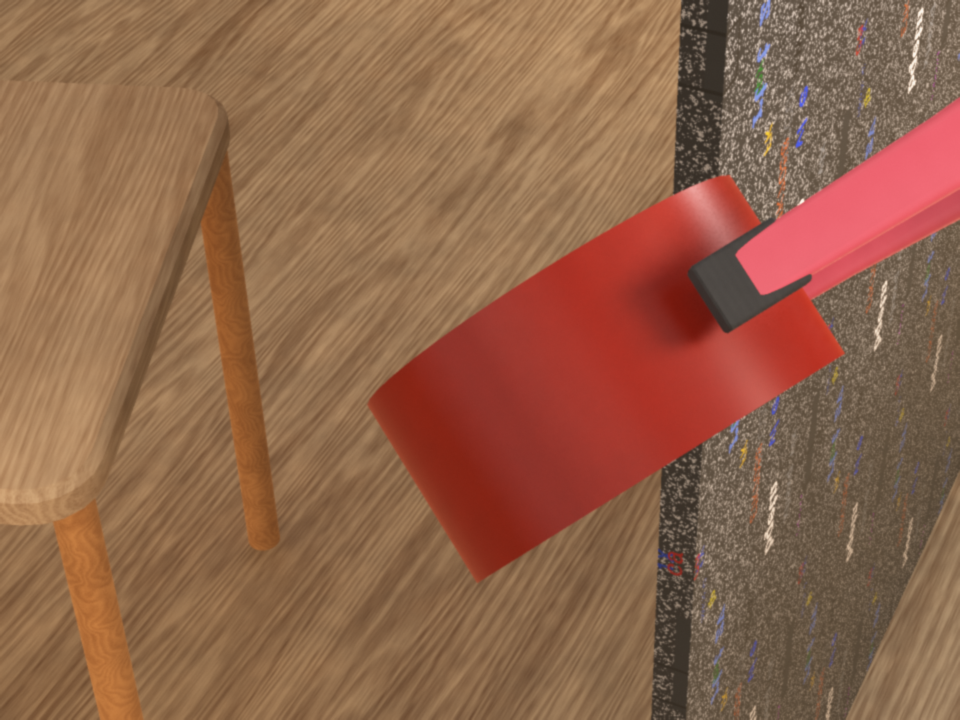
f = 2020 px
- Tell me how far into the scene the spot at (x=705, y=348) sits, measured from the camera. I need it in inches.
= 16.6
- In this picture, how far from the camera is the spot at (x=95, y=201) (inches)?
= 55.4
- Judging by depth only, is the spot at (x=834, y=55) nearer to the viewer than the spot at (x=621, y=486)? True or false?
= false
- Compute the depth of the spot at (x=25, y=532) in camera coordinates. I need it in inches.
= 71.3
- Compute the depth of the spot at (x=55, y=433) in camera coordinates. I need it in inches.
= 48.4
